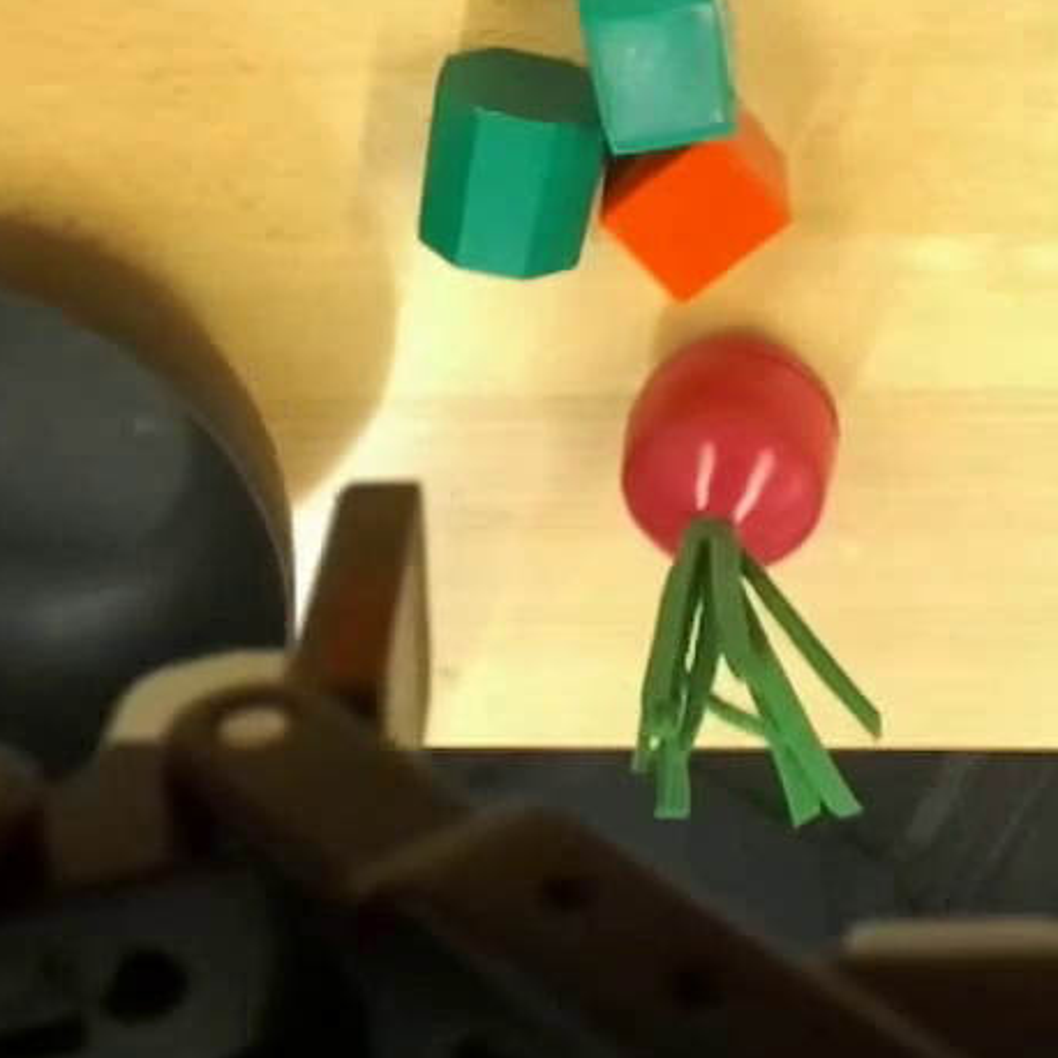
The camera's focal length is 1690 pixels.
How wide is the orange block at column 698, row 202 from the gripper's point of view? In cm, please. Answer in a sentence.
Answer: Edge to edge, the orange block at column 698, row 202 spans 4.2 centimeters.
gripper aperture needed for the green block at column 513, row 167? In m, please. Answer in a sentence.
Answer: The true width of the green block at column 513, row 167 is 0.041 meters.
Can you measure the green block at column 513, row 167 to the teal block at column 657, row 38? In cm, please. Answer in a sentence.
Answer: As the crow flies, the green block at column 513, row 167 to the teal block at column 657, row 38 is 4.7 centimeters.
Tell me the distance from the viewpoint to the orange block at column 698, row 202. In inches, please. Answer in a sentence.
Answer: The orange block at column 698, row 202 lies at roughly 15.2 inches from the camera.
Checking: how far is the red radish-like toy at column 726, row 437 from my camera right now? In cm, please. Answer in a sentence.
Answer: The red radish-like toy at column 726, row 437 has a depth from the camera of 40.9 centimeters.
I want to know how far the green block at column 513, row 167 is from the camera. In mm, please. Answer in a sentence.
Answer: From the viewpoint of this photo, the green block at column 513, row 167 is 379 millimeters away.
